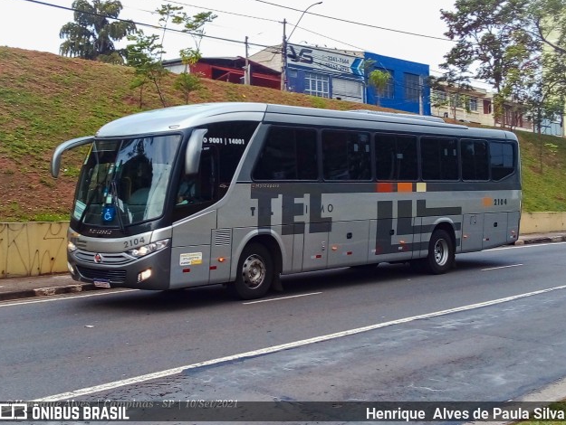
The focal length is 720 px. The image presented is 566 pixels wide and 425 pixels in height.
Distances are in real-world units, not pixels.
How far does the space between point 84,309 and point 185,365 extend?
452 cm

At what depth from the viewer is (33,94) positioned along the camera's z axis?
24.9 meters

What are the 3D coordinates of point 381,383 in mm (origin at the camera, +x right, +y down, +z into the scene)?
(1016, 1767, 7438)

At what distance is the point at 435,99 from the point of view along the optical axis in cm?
5240

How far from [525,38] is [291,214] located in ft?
89.4

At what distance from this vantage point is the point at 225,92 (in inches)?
1284

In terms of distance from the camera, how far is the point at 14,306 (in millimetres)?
12639

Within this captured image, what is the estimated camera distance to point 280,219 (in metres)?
13.3

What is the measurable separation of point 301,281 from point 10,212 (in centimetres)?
778

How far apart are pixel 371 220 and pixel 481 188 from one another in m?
4.56

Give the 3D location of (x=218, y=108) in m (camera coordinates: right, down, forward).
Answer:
(-1.11, -1.80, 12.44)

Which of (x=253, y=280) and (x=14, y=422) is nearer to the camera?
(x=14, y=422)

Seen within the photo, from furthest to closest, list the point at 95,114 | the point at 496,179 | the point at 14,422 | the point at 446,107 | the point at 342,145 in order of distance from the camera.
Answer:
the point at 446,107 > the point at 95,114 > the point at 496,179 > the point at 342,145 > the point at 14,422

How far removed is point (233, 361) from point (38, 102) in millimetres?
18847

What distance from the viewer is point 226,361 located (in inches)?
326

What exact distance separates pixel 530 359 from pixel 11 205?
14.1 m

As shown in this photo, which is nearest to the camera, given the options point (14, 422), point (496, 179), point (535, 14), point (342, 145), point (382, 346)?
point (14, 422)

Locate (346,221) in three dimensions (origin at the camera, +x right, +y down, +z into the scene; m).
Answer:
(1.28, 0.19, 14.61)

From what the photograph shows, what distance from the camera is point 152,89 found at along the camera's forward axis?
29.4 m

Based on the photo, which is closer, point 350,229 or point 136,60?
point 350,229

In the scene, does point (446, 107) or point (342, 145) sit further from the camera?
point (446, 107)

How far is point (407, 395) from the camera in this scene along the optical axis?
7.06 m

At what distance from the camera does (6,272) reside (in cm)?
1534
